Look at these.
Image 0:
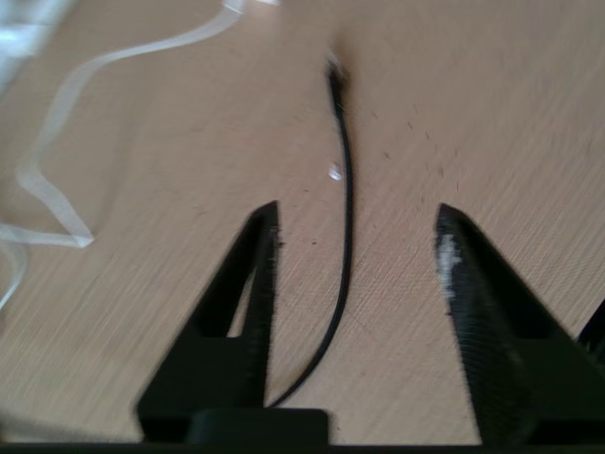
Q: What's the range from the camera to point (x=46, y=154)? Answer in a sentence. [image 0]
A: Point (x=46, y=154) sits 314 millimeters from the camera.
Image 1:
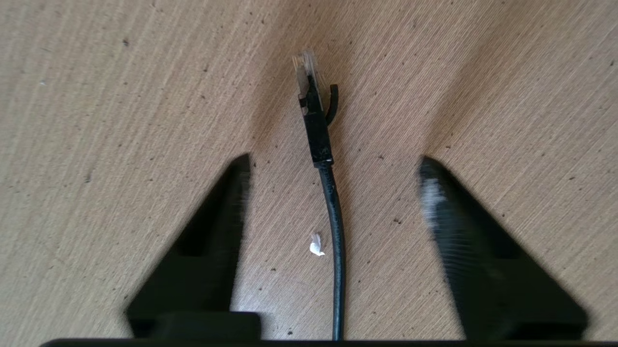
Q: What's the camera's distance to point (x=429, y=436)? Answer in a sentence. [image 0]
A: The image puts point (x=429, y=436) at a depth of 262 millimeters.
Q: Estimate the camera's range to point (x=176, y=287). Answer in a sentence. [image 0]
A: Measured from the camera, point (x=176, y=287) is 292 millimeters away.
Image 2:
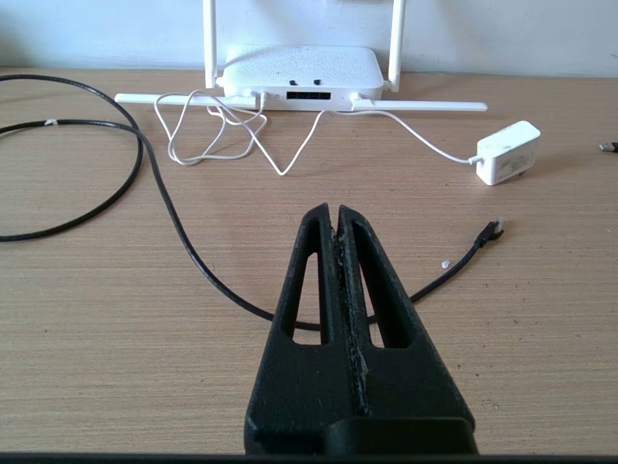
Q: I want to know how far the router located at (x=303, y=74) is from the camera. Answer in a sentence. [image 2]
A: The router located at (x=303, y=74) is at a depth of 531 millimeters.
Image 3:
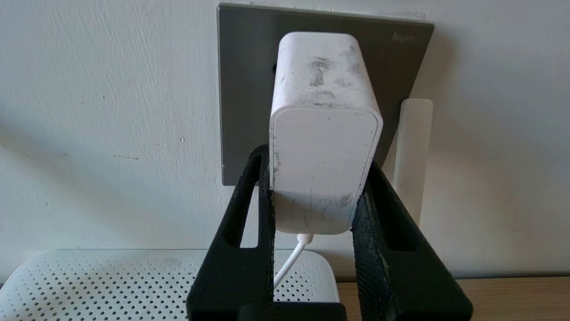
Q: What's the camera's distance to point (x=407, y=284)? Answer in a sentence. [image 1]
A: The z-distance from the camera to point (x=407, y=284) is 146 millimeters.
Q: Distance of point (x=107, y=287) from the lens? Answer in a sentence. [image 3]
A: The camera is separated from point (x=107, y=287) by 199 millimeters.
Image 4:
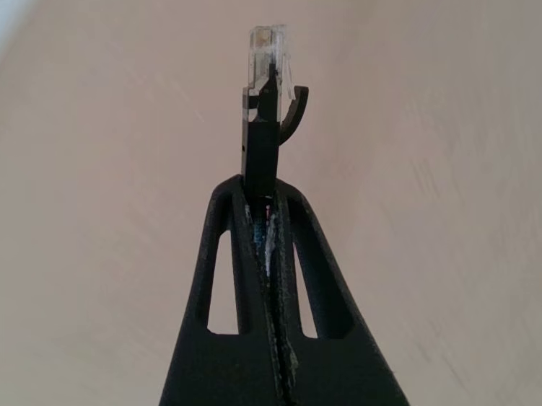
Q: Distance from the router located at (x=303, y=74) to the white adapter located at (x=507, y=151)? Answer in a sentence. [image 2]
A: The distance of the white adapter located at (x=507, y=151) from the router located at (x=303, y=74) is about 263 millimeters.
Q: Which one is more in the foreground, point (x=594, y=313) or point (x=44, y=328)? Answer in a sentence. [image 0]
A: Point (x=594, y=313) and point (x=44, y=328) differ in depth, and the closer of them is point (x=594, y=313).
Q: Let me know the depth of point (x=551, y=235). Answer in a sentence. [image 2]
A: The range from the camera to point (x=551, y=235) is 395 millimeters.
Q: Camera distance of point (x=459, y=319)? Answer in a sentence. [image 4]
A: By my estimate, point (x=459, y=319) is 197 millimeters from the camera.
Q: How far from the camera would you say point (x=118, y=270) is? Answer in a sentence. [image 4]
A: The distance between the lens and point (x=118, y=270) is 201 millimeters.
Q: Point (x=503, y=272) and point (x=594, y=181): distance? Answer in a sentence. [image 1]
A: The distance from point (x=503, y=272) to point (x=594, y=181) is 96 millimeters.
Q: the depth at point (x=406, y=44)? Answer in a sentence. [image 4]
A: The range from the camera to point (x=406, y=44) is 204 millimeters.
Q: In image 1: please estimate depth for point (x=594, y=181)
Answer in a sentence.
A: The camera depth at point (x=594, y=181) is 129 millimeters.
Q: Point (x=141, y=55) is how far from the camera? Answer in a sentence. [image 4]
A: The distance from the camera to point (x=141, y=55) comes out to 206 millimeters.
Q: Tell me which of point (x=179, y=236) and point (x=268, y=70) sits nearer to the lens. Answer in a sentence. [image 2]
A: Comparing how far point (x=179, y=236) and point (x=268, y=70) are from the camera, the nearer is point (x=179, y=236).
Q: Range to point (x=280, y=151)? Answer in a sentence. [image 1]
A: The camera sees point (x=280, y=151) at a depth of 131 millimeters.
